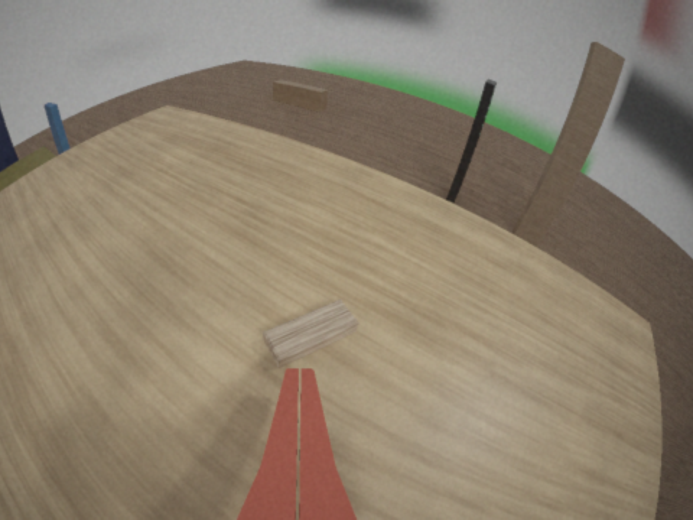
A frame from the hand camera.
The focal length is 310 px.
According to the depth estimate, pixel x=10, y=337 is one hundred twenty-four millimetres from the camera.
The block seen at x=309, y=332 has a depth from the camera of one hundred seventy-three millimetres.
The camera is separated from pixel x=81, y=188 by two hundred fifty-two millimetres.
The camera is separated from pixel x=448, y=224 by two hundred ninety-three millimetres.
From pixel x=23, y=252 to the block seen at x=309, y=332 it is two hundred eighty-three millimetres.
